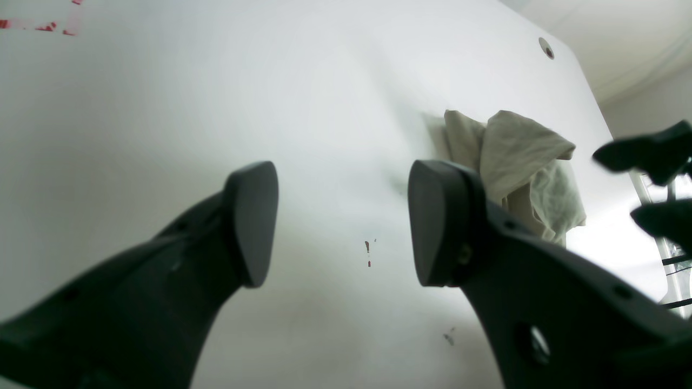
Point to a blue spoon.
not visible
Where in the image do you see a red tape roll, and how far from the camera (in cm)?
red tape roll not found
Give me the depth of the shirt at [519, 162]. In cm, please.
33.7
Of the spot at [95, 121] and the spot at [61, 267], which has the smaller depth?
spot at [61, 267]
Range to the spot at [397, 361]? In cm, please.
24.9
